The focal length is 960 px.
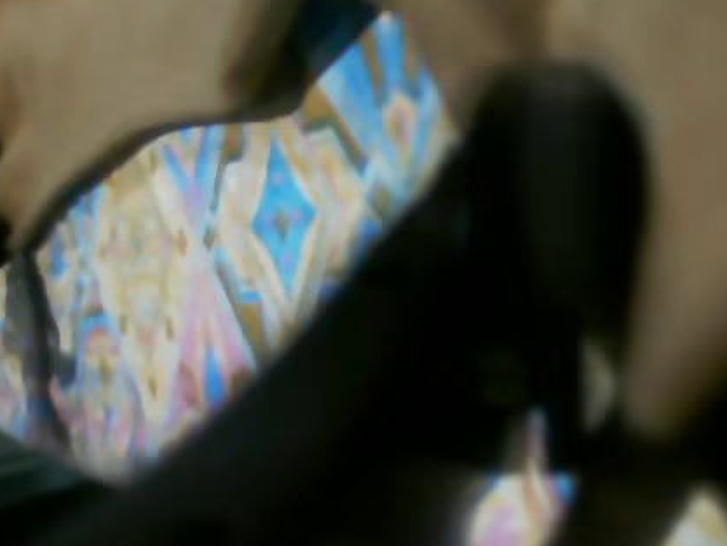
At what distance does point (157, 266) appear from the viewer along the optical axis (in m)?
0.325

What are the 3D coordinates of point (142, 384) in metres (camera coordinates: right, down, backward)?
(-0.071, 0.037, -0.359)

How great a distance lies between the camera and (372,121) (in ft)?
0.598

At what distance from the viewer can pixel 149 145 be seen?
28.4 centimetres

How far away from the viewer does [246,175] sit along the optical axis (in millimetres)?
241

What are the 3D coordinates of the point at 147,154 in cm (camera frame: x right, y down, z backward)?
(-5.8, -3.4, -29.3)

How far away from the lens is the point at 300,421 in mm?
70

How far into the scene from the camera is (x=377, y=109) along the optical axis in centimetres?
17.8

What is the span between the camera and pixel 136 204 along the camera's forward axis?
1.075 feet

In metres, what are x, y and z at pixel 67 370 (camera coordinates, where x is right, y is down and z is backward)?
(-0.121, 0.040, -0.457)

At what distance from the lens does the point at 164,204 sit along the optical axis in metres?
0.304

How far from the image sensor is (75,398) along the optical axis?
17.76 inches
